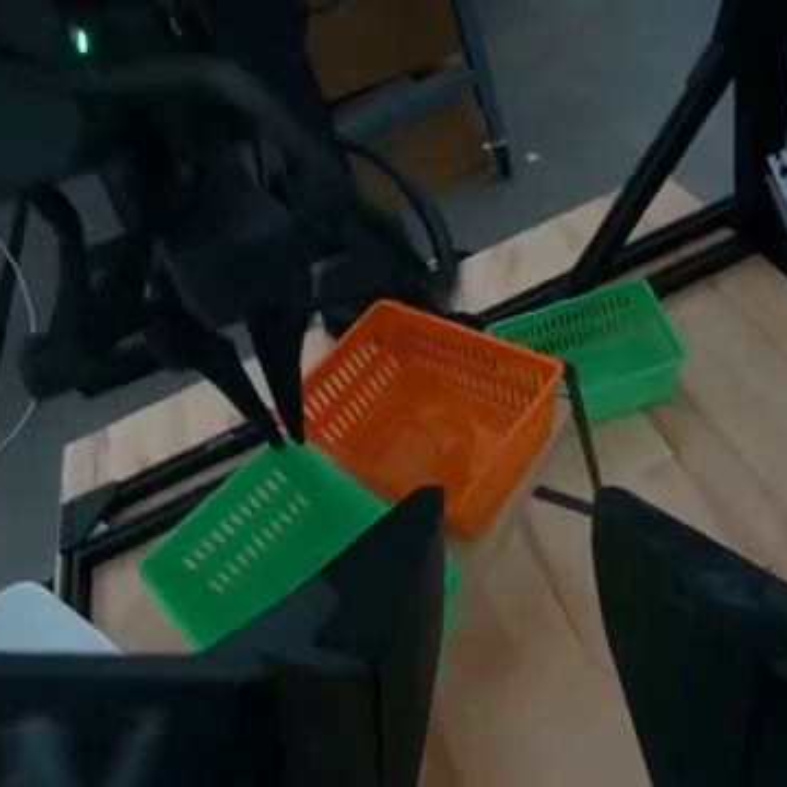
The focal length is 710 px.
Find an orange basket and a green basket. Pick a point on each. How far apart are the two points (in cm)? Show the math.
Orange basket: pixel (429, 394), depth ~ 51.6 cm
Green basket: pixel (604, 329), depth ~ 67.1 cm
Difference across the image ~ 17.0 cm
Depth difference = 67.1 - 51.6 = 15.5 cm
Distance = sqrt(difference across the image**2 + depth difference**2) = sqrt(17.0**2 + 15.5**2) = 23.0 cm
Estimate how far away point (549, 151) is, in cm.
244.2
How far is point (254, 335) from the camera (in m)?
0.34
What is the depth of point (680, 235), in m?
0.73
